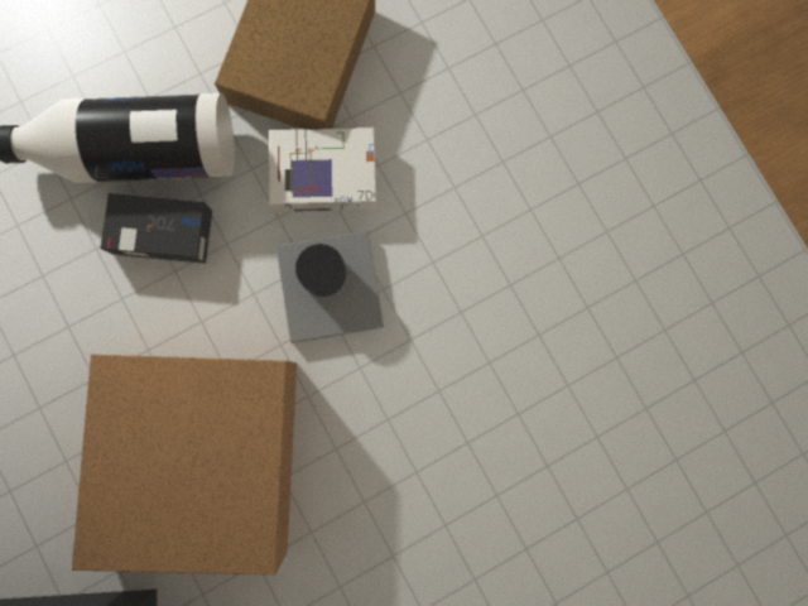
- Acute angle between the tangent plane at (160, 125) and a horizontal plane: 5°
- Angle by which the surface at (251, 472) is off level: 0°
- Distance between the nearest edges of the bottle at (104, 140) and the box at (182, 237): 0.010 metres
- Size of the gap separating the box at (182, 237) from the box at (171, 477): 0.080 metres
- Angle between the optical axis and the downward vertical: 7°
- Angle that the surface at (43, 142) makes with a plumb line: 55°
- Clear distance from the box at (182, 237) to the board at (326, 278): 0.058 metres
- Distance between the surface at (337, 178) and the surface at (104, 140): 0.179 metres
